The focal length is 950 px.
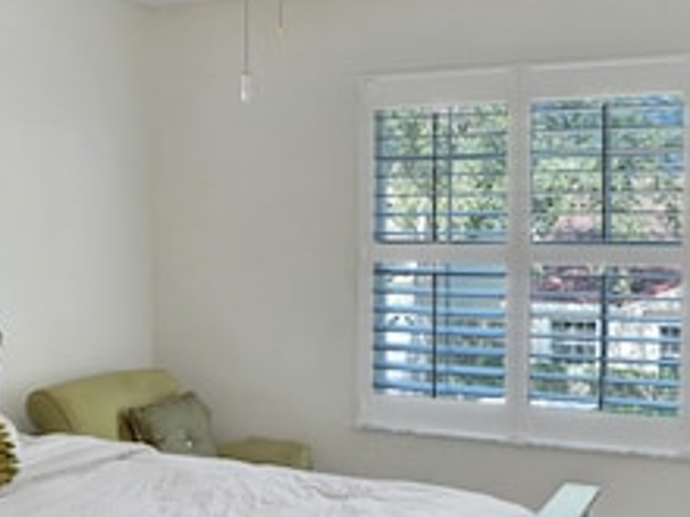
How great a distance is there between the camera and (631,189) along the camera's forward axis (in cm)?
359

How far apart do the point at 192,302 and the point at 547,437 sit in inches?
67.5

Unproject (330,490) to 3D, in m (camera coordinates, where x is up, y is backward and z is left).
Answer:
(-0.61, -2.51, 0.04)

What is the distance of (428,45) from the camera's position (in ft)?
12.8

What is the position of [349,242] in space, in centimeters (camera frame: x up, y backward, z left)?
(7, -407, -2)

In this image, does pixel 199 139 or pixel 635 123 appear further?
pixel 199 139

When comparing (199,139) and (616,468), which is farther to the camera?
(199,139)

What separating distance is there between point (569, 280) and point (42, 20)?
7.65ft

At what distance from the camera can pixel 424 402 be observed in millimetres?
3941

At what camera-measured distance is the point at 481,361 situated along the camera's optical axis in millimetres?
3848

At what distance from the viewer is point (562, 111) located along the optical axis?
145 inches

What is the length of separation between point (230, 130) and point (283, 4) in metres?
0.60

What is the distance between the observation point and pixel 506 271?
149 inches

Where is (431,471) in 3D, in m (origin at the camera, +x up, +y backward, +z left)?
(-0.88, -3.93, -0.36)

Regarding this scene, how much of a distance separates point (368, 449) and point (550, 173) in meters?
1.38

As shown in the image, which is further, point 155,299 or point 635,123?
point 155,299

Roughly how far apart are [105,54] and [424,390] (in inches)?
79.0

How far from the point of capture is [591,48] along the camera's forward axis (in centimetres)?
364

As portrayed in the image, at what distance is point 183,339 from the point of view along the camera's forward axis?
4.43 m

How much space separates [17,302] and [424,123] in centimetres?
178

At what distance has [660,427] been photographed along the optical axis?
11.6 feet
